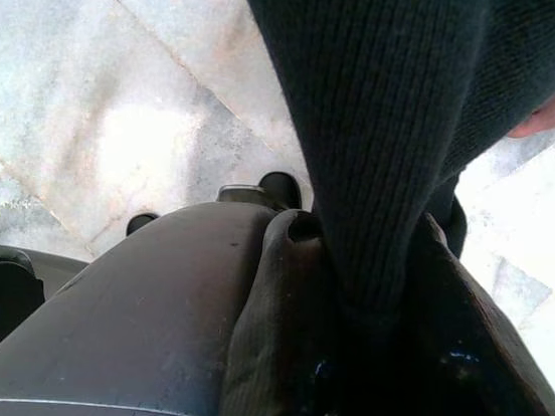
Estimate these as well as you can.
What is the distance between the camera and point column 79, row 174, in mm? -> roughly 627mm
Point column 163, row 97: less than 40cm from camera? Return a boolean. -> false
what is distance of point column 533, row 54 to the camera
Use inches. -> roughly 3in
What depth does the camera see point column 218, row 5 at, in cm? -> roughly 59cm
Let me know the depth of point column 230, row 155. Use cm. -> roughly 60cm
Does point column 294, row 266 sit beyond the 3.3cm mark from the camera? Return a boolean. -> true
